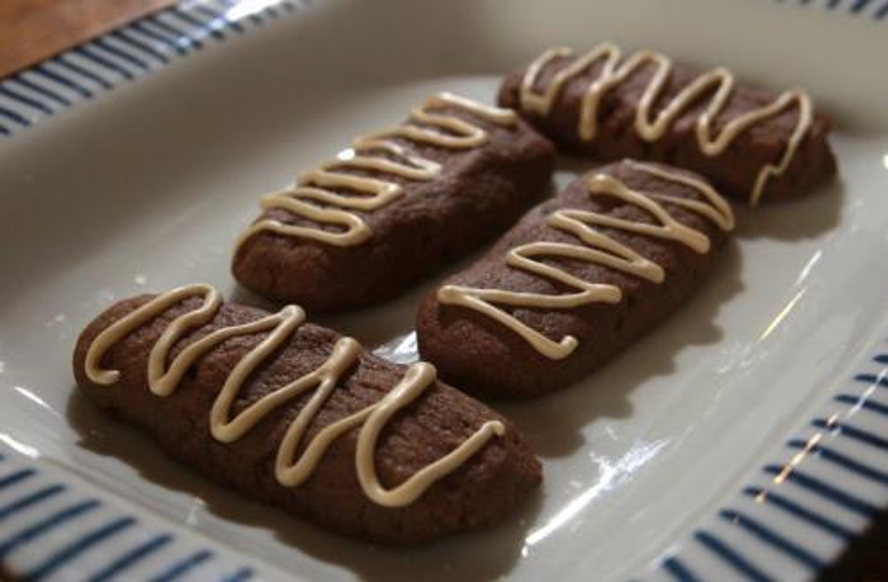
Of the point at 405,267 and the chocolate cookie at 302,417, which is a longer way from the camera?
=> the point at 405,267
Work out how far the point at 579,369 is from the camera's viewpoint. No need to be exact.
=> 27 cm
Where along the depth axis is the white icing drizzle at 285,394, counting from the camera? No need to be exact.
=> 24 cm
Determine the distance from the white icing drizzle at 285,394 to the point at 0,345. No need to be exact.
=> 6 cm
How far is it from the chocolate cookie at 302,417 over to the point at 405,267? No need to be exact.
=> 6 cm
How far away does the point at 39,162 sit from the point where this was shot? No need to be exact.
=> 30 cm
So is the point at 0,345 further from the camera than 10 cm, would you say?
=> yes
